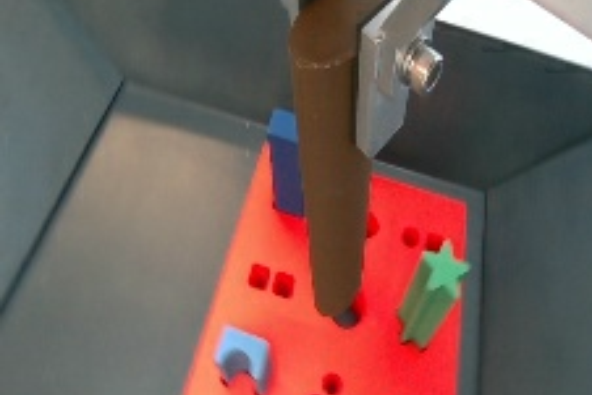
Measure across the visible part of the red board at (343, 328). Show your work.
Real span: about 22.8 cm
Edges: (219, 288), (456, 364)
Span in the image = sqrt((456 - 219)^2 + (364 - 288)^2) = 249 px
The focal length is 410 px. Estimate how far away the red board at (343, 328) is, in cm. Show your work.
Distance from the camera = focal length * real span / span in the image = 410 * 22.8 / 249 = 37.5 cm
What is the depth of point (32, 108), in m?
0.47
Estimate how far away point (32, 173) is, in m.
0.46
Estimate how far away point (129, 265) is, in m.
0.45
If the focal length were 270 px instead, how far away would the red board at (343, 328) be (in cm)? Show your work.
Distance from the camera = focal length * real span / span in the image = 270 * 22.8 / 249 = 24.7 cm
